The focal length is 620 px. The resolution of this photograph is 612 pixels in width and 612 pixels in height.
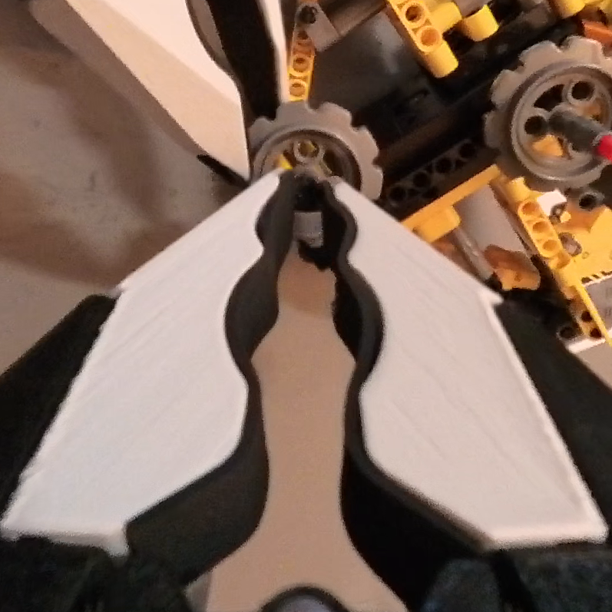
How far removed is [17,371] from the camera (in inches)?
3.38

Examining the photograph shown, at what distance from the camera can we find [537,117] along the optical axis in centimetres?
15.1

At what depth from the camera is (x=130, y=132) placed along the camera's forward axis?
221mm

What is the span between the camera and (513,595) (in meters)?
0.063

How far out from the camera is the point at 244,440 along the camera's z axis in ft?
0.248

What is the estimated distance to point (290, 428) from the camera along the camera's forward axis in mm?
307

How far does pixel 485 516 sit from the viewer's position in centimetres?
6.8

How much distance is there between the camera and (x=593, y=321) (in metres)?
0.213
